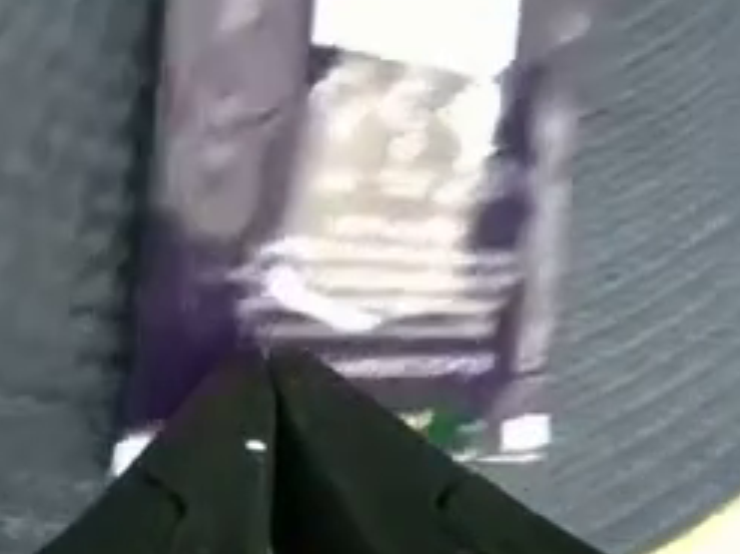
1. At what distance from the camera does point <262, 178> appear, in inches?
I'd say 4.7 inches.
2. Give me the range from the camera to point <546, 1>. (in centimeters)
That's 14.6 centimeters.
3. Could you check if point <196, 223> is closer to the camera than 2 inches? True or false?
False.
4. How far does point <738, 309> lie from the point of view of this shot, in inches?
Roughly 7.2 inches.
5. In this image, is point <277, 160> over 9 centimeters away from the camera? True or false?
True.
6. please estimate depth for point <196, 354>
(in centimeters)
Point <196, 354> sits about 11.6 centimeters away.
